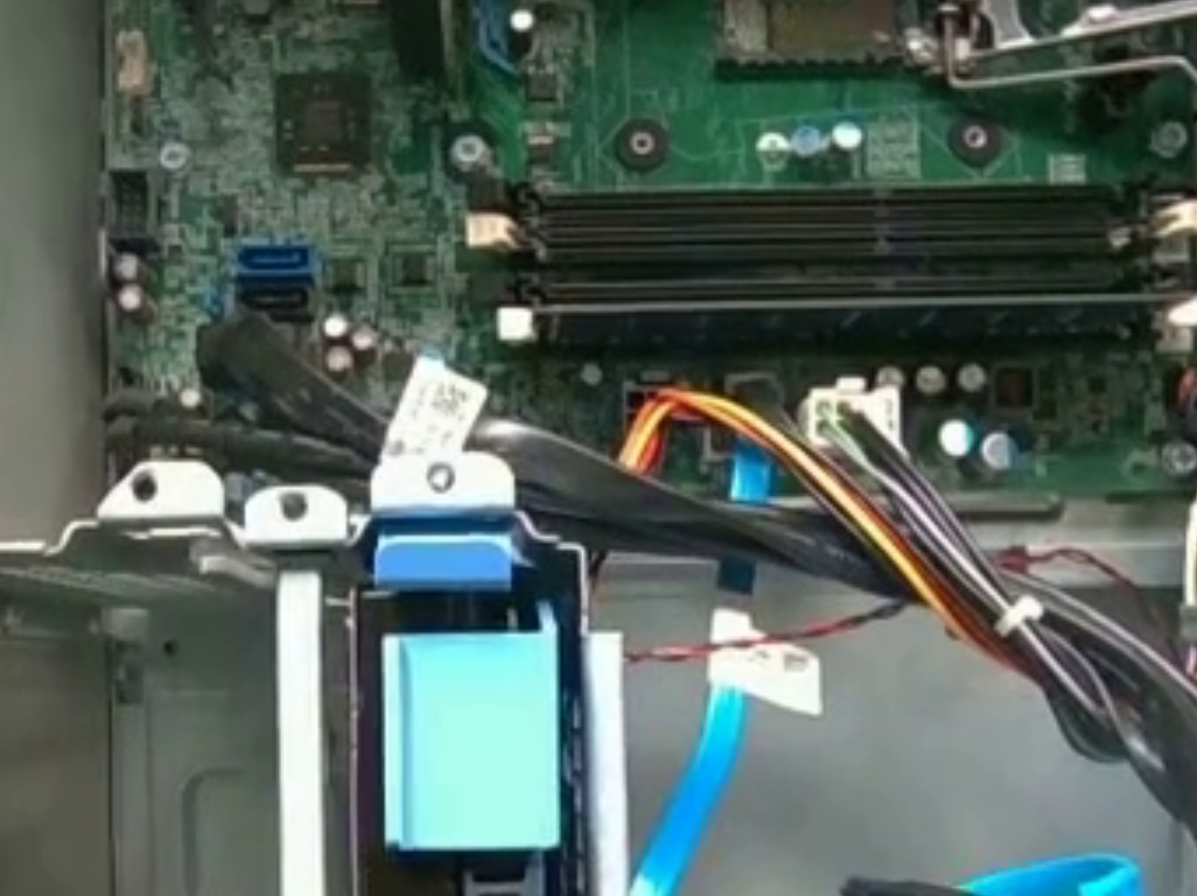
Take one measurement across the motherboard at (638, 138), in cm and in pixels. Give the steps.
Physical size ~ 24.3 cm
Edges: (106, 138), (1195, 138)
Size in pixels = 1195 - 106 = 1089 px
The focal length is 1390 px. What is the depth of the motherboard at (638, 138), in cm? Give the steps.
Distance = focal length * physical size / size in pixels = 1390 * 24.3 / 1089 = 31.0 cm
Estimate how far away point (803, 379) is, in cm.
30.1
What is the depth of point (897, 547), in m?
0.254
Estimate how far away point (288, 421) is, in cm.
25.9
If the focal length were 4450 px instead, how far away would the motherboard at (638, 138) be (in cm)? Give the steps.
Distance = focal length * physical size / size in pixels = 4450 * 24.3 / 1089 = 99.3 cm
